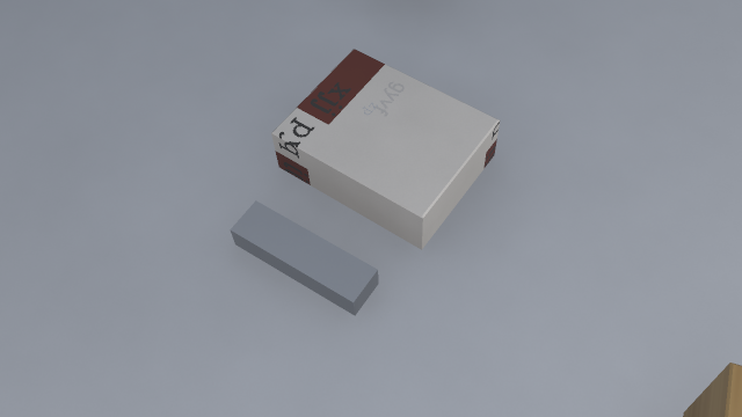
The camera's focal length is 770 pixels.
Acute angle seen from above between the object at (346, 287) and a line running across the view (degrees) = 34
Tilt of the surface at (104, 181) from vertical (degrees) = 90
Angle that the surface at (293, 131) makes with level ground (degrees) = 0
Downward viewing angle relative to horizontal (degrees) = 57
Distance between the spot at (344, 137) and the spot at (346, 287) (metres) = 0.069
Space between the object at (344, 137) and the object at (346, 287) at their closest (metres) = 0.024
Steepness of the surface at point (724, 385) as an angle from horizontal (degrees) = 88
